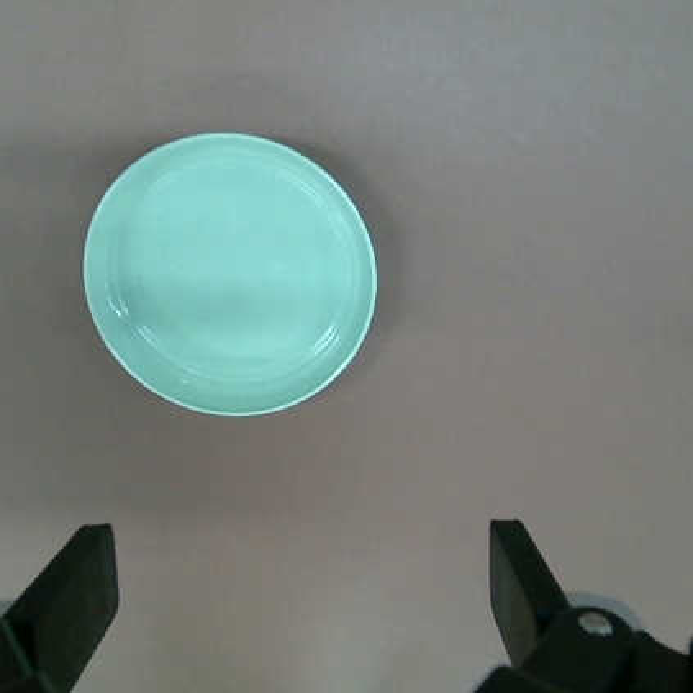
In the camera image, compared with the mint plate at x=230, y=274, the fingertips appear lower.
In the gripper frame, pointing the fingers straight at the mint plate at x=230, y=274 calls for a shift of 6.7 cm to the left and 4.6 cm up.
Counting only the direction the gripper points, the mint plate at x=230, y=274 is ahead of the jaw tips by 29.4 cm.
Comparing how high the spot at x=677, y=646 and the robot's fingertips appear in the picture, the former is lower.
